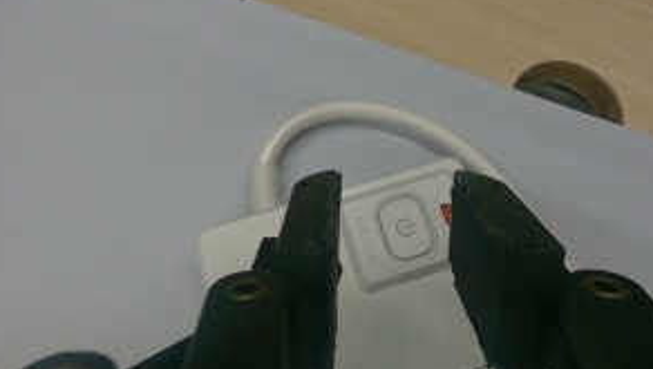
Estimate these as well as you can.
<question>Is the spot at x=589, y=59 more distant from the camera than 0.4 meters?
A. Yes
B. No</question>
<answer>B</answer>
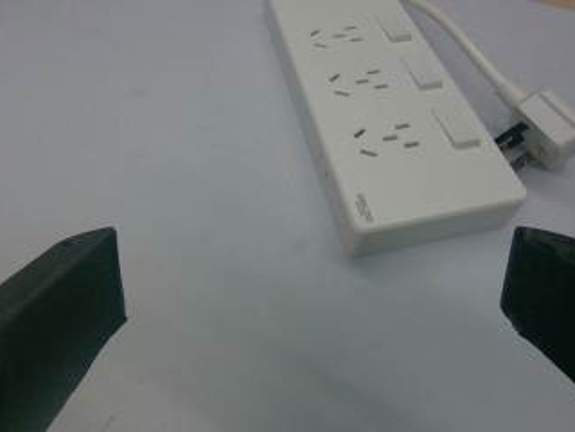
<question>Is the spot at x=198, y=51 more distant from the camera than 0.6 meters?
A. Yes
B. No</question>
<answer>B</answer>
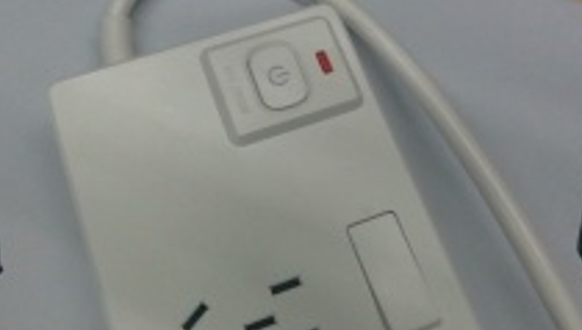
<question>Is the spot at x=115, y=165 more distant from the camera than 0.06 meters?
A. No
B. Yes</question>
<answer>B</answer>
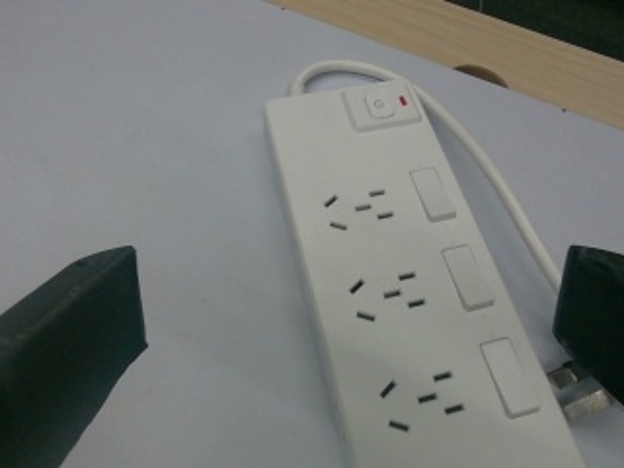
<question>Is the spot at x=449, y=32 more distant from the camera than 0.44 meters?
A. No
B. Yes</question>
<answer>A</answer>
